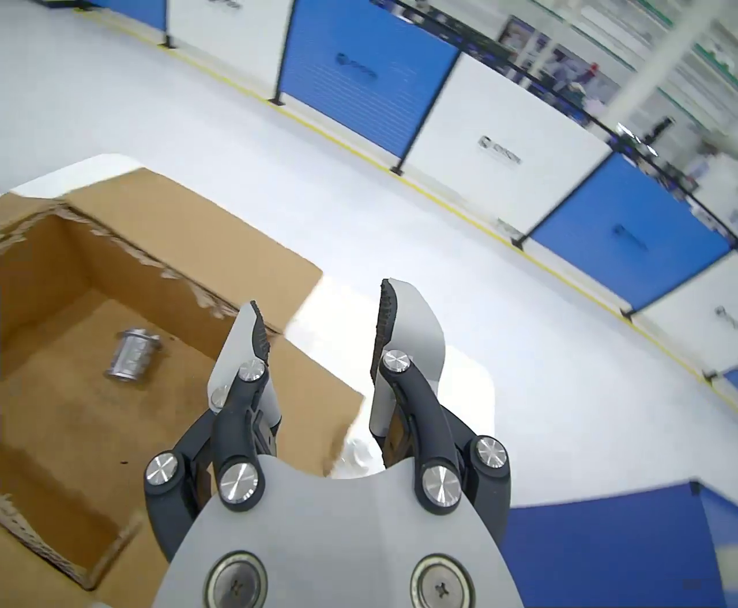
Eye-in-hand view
[request] I need the length of the cylinder at x=133, y=354. Give it in meters.
[reply] 0.066 m
[request] Estimate the camera's range to the cylinder at x=133, y=354. Give it in meters.
[reply] 0.353 m
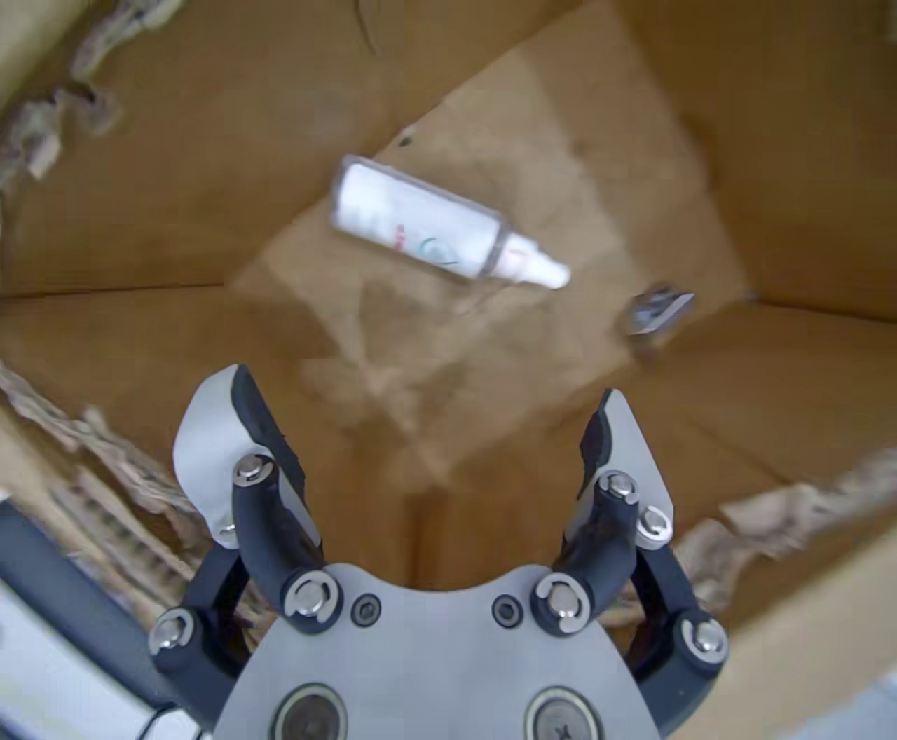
[request] I need the length of the white bottle at x=427, y=223. Give it in meters.
[reply] 0.143 m
[request] Estimate the camera's range to the white bottle at x=427, y=223. Give it in meters.
[reply] 0.174 m
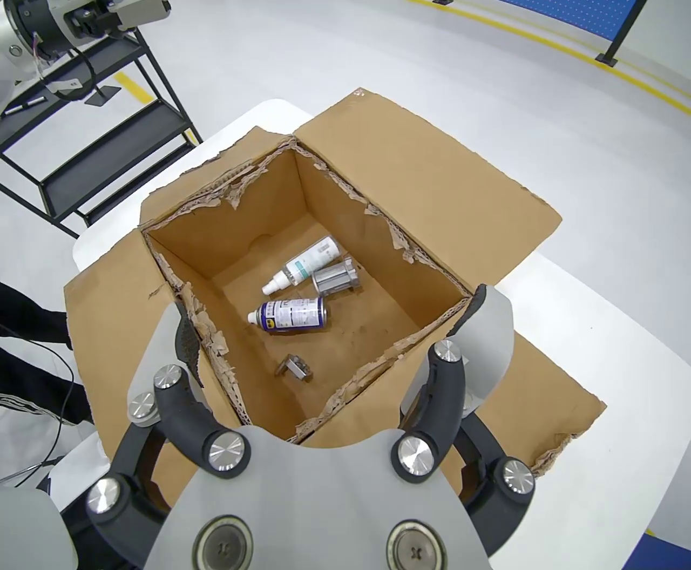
[request] I need the length of the blue spray can at x=292, y=315. Give it in meters.
[reply] 0.118 m
[request] Estimate the camera's range to the white spray bottle at x=306, y=263. Give it in meters.
[reply] 0.405 m
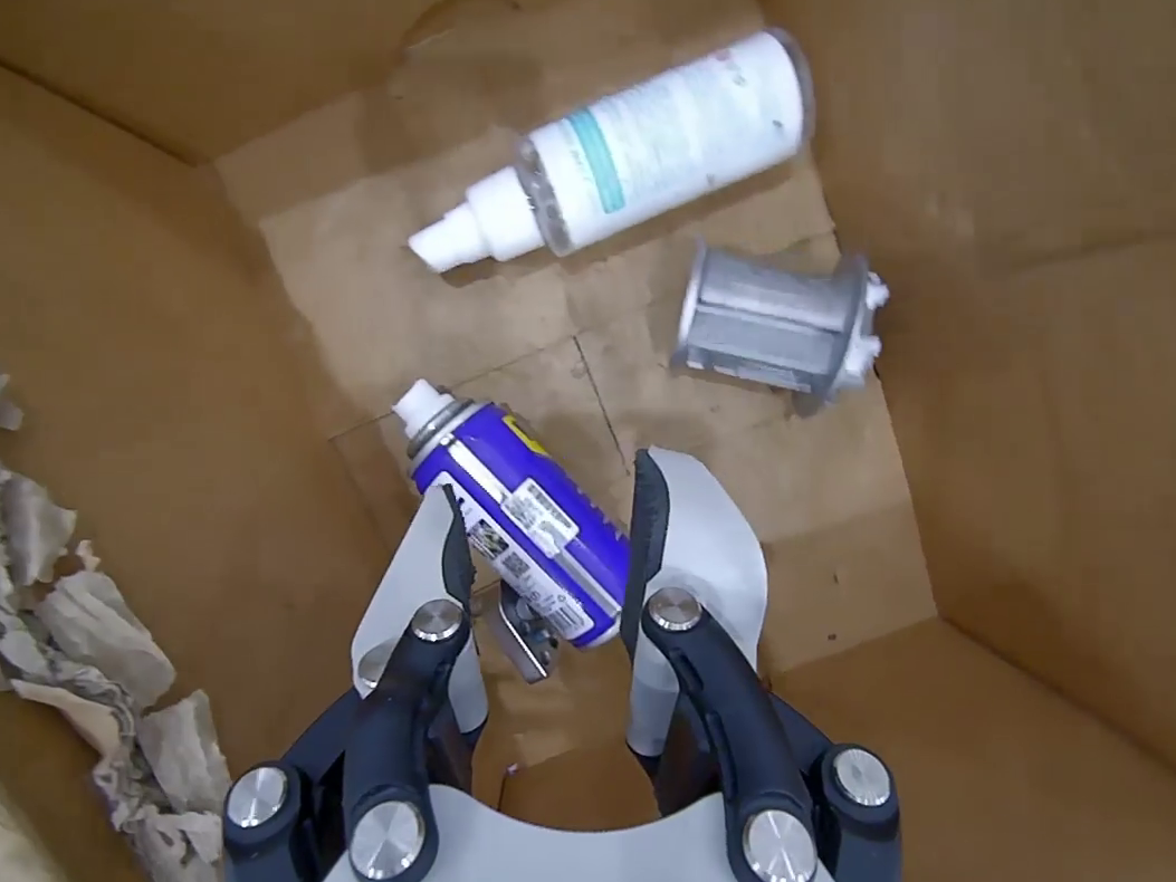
[request] I need the length of the white spray bottle at x=655, y=137. Give it in meters.
[reply] 0.144 m
[request] Estimate the camera's range to the white spray bottle at x=655, y=137. Give it in meters.
[reply] 0.167 m
